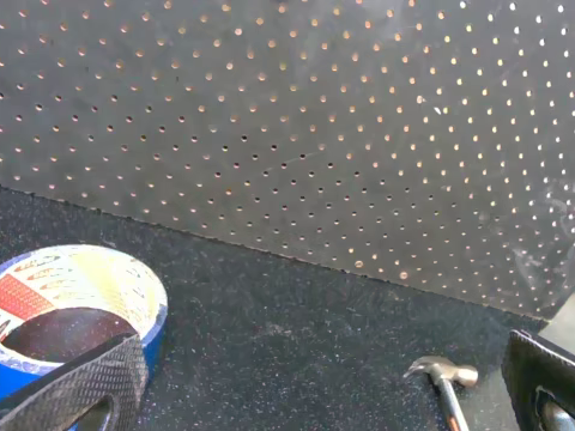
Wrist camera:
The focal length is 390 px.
From the camera's view, is it false that the blue tape roll is to the right of the gripper?
[a] yes [b] no
a
With col = int(2 * x / width), which index would the blue tape roll get, column 1 or column 0?
[a] column 1 [b] column 0
b
To protect a centred gripper from the pegboard at (421, 144), on which side should a bumper pad go, left or right?
[a] left [b] right
b
